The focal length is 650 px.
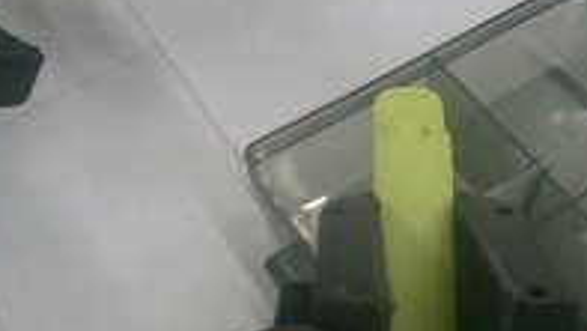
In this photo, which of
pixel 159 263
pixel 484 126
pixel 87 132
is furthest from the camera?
pixel 87 132

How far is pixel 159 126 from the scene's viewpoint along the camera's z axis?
0.798 ft

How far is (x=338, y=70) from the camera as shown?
0.817 ft

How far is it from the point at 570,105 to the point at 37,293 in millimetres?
191

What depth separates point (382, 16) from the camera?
0.262 metres

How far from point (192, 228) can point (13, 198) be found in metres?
0.065

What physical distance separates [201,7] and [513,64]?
0.129m

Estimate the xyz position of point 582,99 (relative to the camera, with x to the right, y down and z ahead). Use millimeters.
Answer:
(104, -24, 226)

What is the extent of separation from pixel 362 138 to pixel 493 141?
42 mm

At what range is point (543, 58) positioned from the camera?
0.740ft

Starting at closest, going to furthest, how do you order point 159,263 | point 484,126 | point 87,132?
point 484,126, point 159,263, point 87,132

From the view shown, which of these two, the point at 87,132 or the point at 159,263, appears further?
the point at 87,132

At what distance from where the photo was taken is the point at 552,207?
0.168 m

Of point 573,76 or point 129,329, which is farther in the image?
point 573,76

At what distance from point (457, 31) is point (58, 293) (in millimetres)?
173

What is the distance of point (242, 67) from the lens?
25.6cm

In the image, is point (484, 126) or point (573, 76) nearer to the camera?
point (484, 126)

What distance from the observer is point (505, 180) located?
18.0 cm

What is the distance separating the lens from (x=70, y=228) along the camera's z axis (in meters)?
0.224

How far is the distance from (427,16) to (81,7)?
0.466 ft

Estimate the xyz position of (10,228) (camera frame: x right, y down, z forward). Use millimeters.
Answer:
(-94, 22, 227)

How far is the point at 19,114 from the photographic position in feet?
0.833

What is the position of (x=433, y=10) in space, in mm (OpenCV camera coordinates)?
(57, -62, 261)
